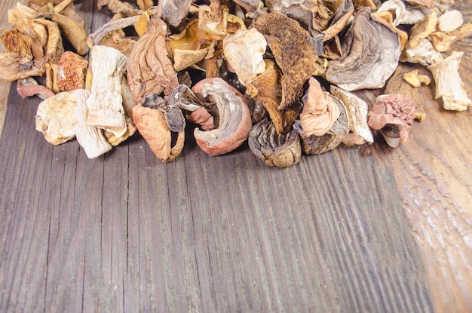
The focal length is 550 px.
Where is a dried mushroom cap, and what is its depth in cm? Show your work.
Pixel: (289, 53)
Edges: (276, 11), (301, 95)
Apparent size = √((301 - 276)² + (95 - 11)²) = 88 px
True size ≈ 4.4 cm
Distance from the camera = focal length · true size / apparent size = 550 · 4.4 / 88 = 27.5 cm
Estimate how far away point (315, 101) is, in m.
0.26
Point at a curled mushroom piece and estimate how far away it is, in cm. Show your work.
Pixel: (365, 55)
Edges: (344, 89), (382, 25)
Apparent size = √((382 - 344)² + (89 - 25)²) = 74 px
True size ≈ 4.0 cm
Distance from the camera = focal length · true size / apparent size = 550 · 4.0 / 74 = 29.7 cm
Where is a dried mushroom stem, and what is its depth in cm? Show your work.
Pixel: (106, 90)
Edges: (105, 47), (108, 130)
Apparent size = √((108 - 105)² + (130 - 47)²) = 83 px
True size ≈ 4.4 cm
Distance from the camera = focal length · true size / apparent size = 550 · 4.4 / 83 = 29.2 cm
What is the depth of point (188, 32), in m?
0.31
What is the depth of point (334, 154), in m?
0.29
